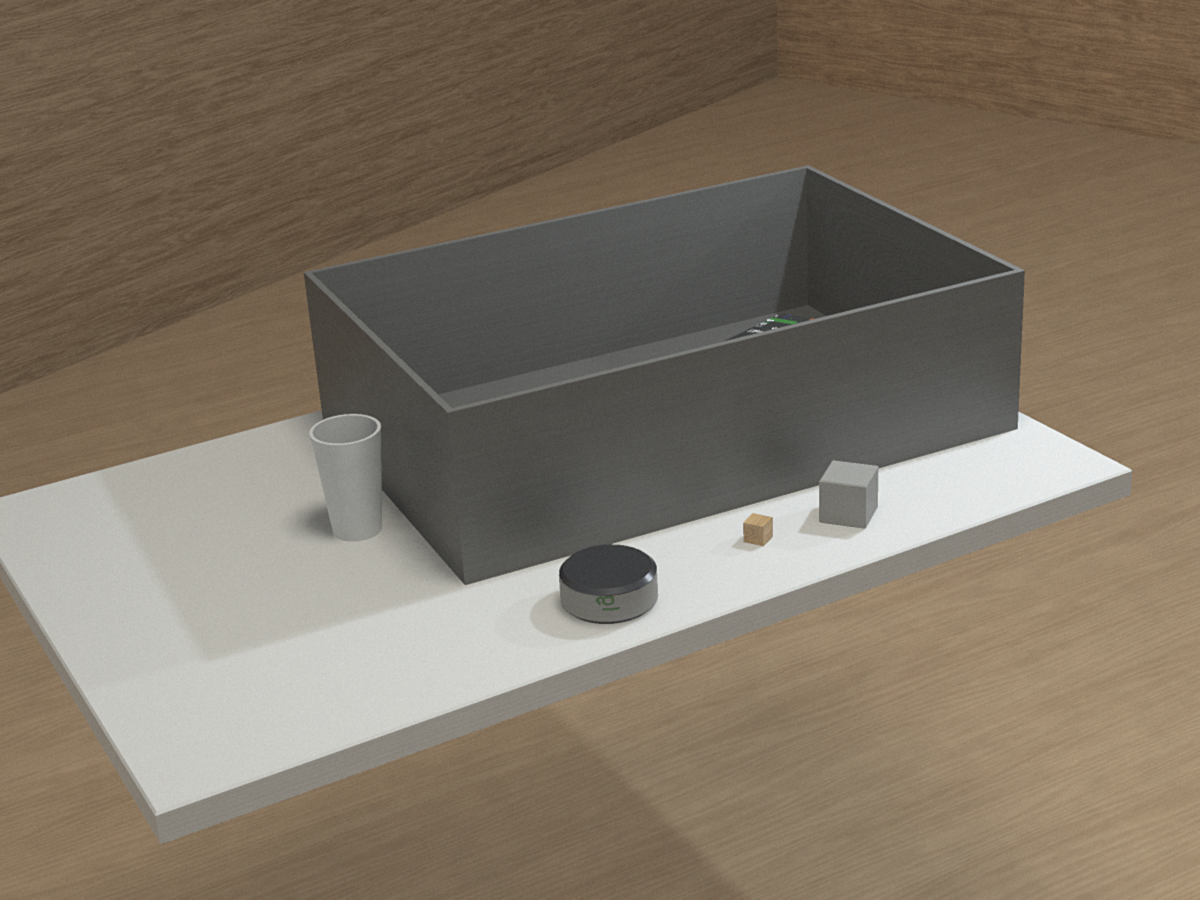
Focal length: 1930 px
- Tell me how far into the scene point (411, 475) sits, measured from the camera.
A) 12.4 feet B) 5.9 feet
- B
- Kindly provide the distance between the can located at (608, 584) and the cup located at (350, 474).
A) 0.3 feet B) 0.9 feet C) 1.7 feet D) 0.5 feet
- B
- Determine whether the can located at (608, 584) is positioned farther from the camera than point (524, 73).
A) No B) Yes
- A
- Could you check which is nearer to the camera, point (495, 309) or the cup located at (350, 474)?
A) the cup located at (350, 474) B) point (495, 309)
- A
